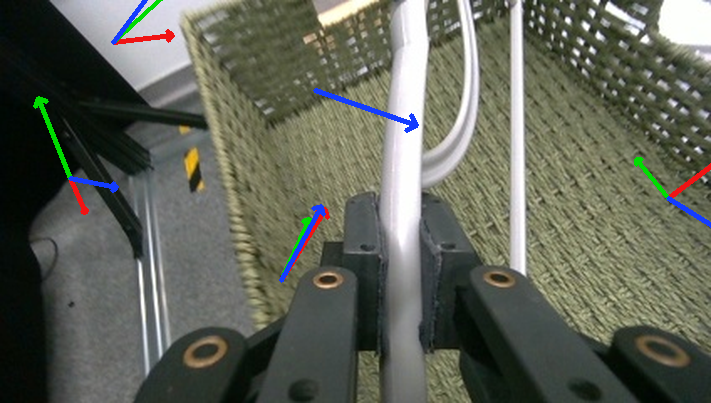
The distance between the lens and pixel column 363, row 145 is 306 millimeters.
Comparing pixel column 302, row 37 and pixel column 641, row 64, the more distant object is pixel column 302, row 37.
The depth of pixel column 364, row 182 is 289 millimeters.
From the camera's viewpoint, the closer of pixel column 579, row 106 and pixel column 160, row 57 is pixel column 579, row 106.
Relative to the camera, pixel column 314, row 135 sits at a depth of 322 millimeters.
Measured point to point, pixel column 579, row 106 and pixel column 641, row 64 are 50 millimeters apart.
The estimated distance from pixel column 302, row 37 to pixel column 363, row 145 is 98 millimeters.
